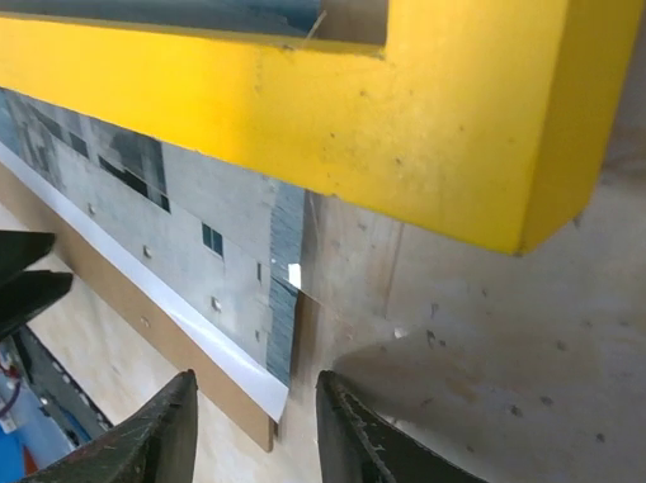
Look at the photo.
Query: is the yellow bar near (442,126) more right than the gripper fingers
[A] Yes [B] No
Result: A
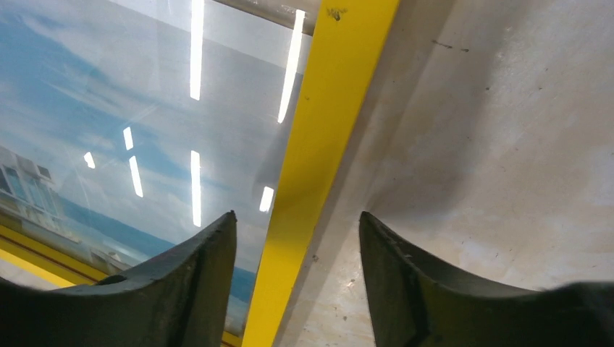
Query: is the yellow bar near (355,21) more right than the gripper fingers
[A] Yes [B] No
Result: A
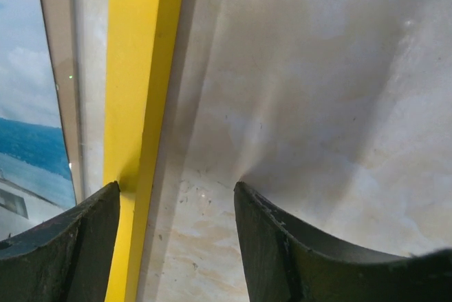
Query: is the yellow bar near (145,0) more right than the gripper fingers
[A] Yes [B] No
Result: B
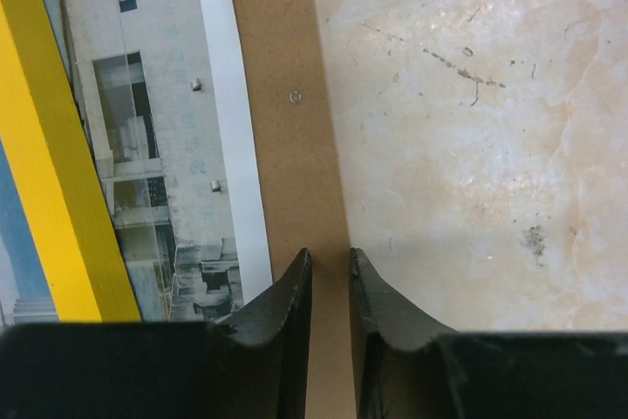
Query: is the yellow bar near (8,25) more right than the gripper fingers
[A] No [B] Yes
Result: A
